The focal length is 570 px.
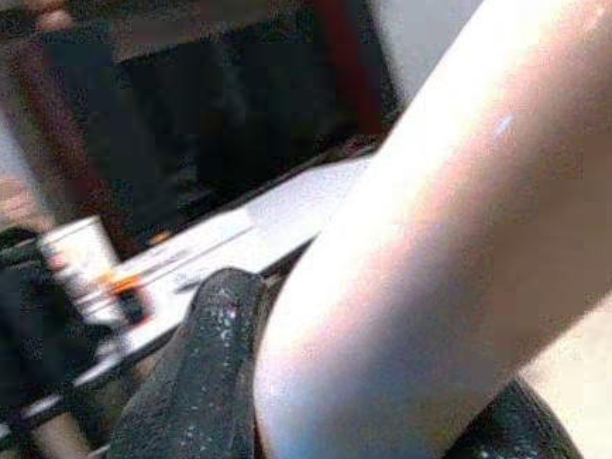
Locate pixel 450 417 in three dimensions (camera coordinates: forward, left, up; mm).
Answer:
(59, -15, -19)

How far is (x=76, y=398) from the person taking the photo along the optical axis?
78.0 cm

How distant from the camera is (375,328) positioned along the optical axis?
57 millimetres

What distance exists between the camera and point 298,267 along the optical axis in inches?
2.64

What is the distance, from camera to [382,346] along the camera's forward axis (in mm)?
57

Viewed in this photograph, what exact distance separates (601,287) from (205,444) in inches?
1.70

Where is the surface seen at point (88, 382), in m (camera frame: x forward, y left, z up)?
(0.842, 0.329, -0.230)

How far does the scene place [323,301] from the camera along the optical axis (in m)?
0.061

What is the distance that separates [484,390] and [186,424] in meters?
0.030

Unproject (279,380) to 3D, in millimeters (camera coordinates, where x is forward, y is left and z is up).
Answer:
(62, 3, -17)

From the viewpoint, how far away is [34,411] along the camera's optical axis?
77.7 cm

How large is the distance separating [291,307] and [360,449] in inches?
0.65

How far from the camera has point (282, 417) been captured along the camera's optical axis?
0.062 metres

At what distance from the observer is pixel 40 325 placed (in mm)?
780

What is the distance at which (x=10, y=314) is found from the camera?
755 mm
